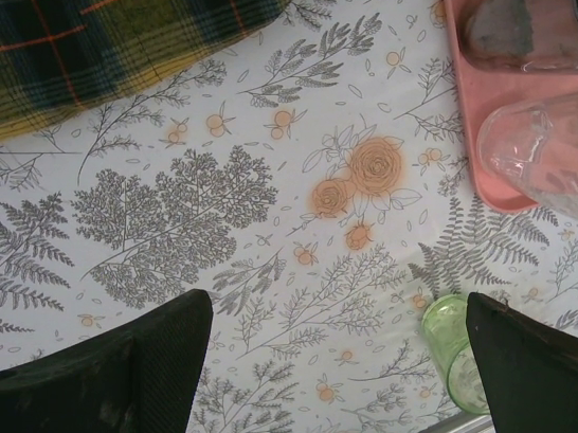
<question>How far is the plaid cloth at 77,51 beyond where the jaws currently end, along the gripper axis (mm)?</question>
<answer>about 164 millimeters</answer>
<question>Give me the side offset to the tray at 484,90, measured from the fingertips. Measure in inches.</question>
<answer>4.3 inches to the right</answer>
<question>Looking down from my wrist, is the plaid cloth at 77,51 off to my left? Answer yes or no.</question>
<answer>yes</answer>
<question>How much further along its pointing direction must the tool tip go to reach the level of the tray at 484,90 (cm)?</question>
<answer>about 20.8 centimeters</answer>
